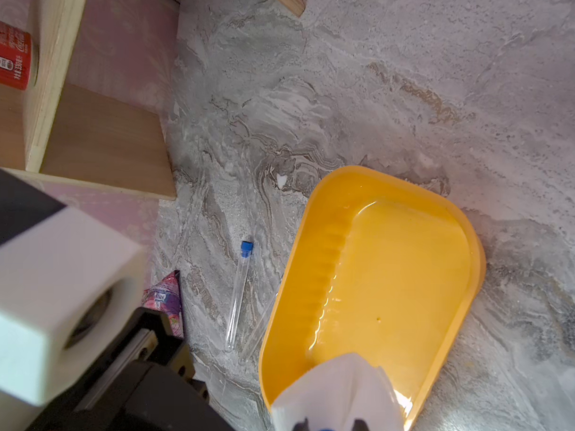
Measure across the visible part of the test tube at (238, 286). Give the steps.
True span ≈ 16.2 cm
Edges: (228, 349), (247, 241)
Apparent span = √((247 - 228)² + (349 - 241)²) = 110 px
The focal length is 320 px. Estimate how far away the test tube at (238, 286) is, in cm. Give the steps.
Depth = focal length · true span / apparent span = 320 · 16.2 / 110 = 47.1 cm
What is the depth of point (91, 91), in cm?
59.1
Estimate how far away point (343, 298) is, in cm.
34.3
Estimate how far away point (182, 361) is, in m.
0.163
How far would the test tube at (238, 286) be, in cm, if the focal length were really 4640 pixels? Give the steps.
Depth = focal length · true span / apparent span = 4640 · 16.2 / 110 = 683.3 cm
